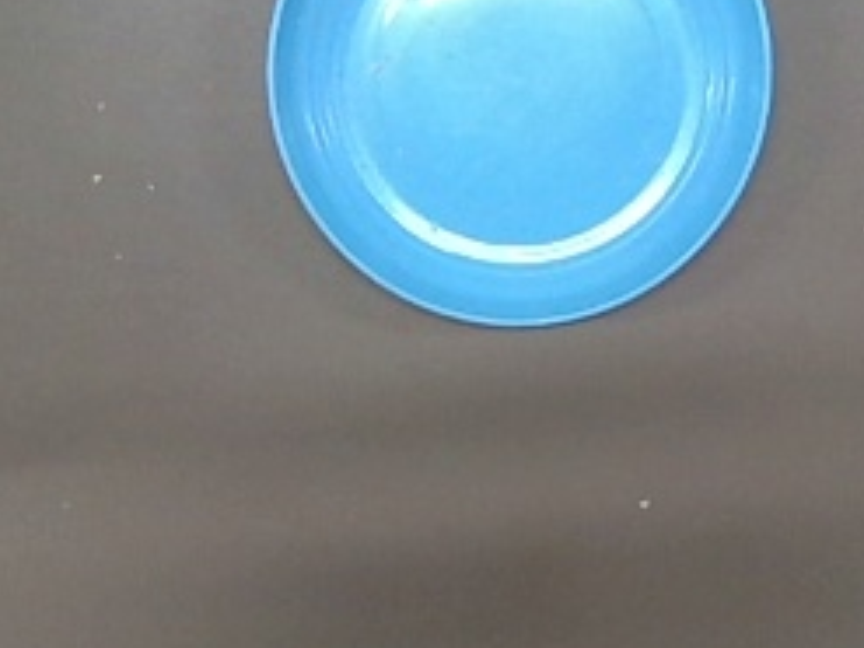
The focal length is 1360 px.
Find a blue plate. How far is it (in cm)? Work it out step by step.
Position in the image: (522, 68)
Edge pixels: (271, 71), (771, 71)
Apparent size = 771 − 271 = 500 px
True size ≈ 19.8 cm
Depth = focal length × true size / apparent size = 1360 × 19.8 / 500 = 53.9 cm
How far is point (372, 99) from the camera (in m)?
0.551
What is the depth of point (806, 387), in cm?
57.5
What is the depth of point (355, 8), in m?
0.543
